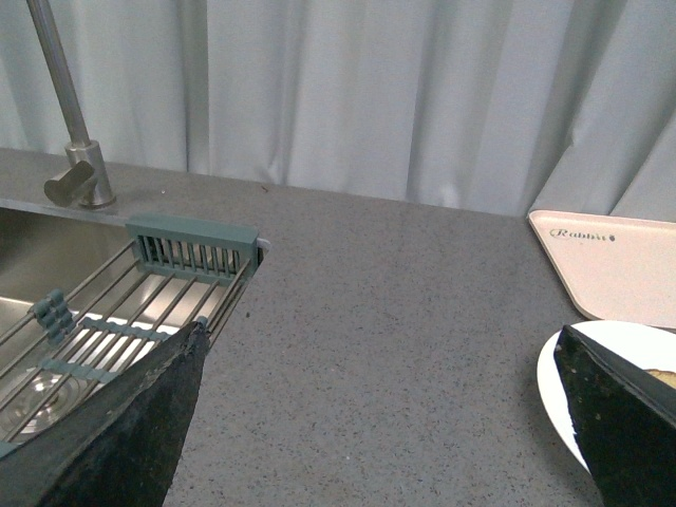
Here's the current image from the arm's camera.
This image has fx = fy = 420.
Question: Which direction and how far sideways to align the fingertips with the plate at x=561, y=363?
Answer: Right: 4.1 cm

